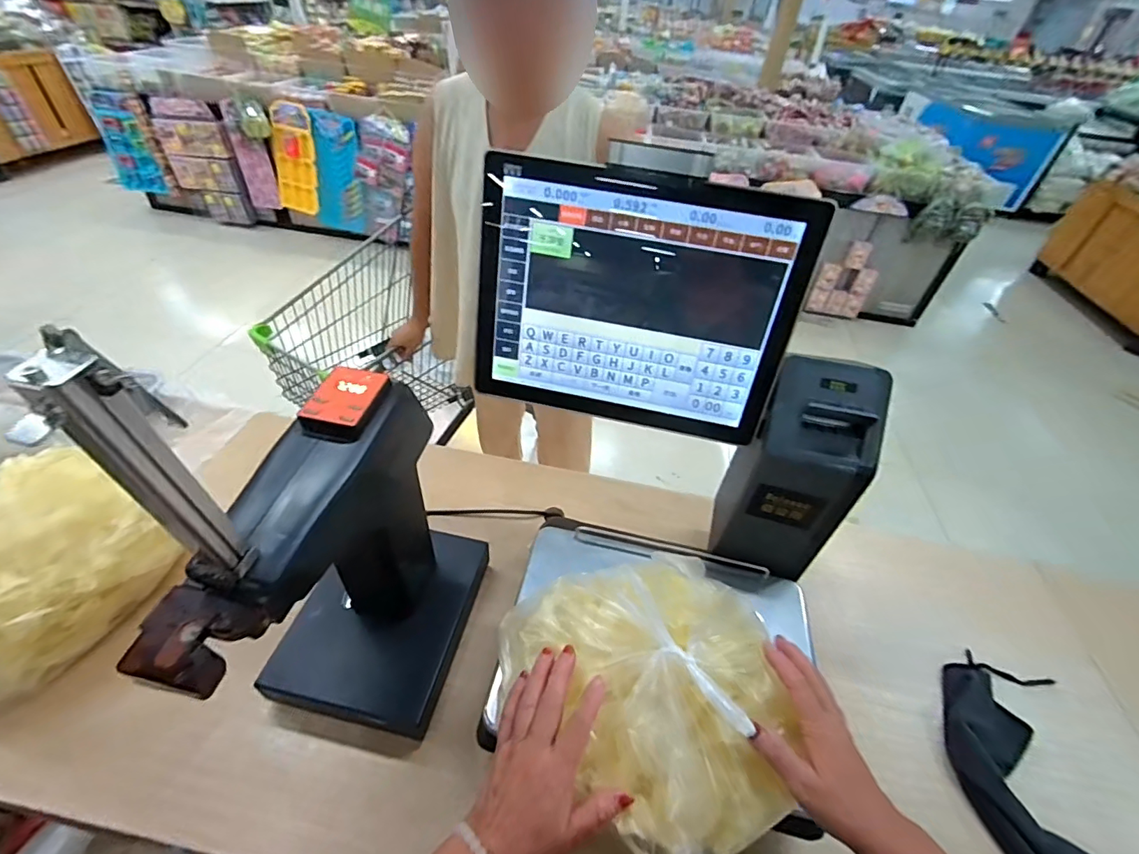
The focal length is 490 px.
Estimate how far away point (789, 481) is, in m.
0.555
